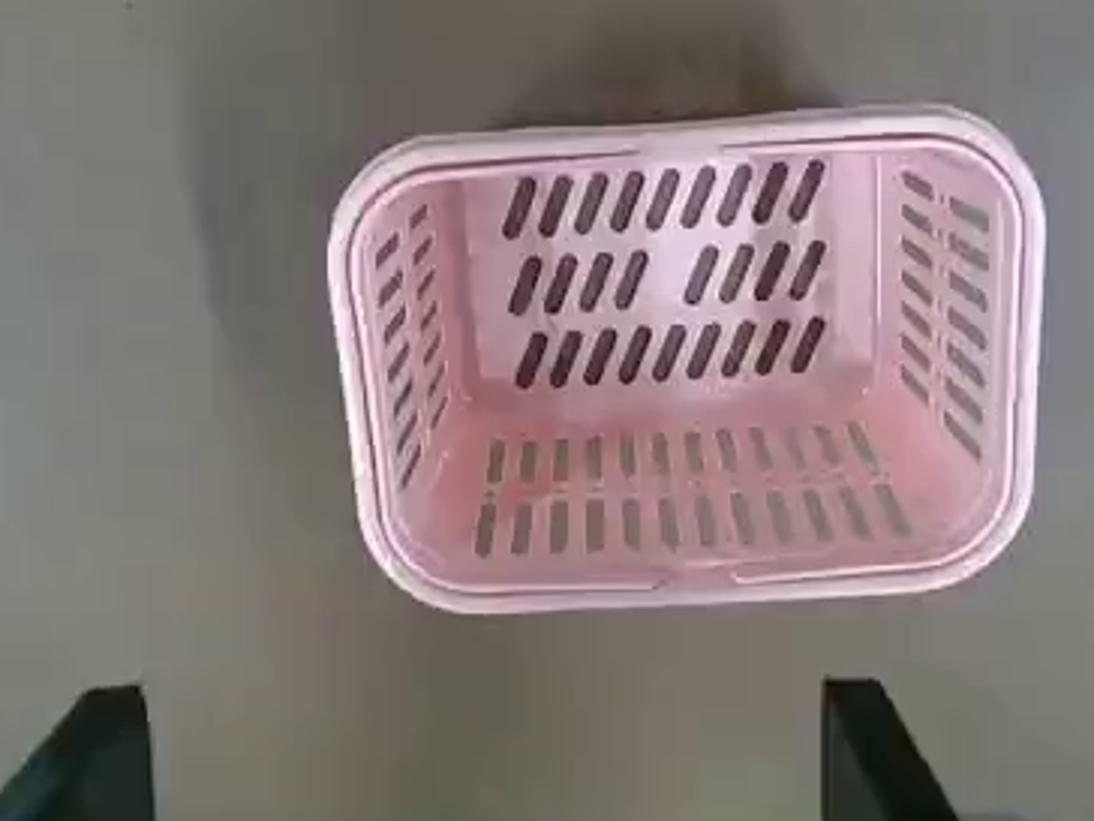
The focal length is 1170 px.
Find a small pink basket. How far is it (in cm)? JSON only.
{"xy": [713, 359], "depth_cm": 61.5}
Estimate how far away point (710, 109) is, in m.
0.576
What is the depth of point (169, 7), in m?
0.573
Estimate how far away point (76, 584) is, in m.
0.664
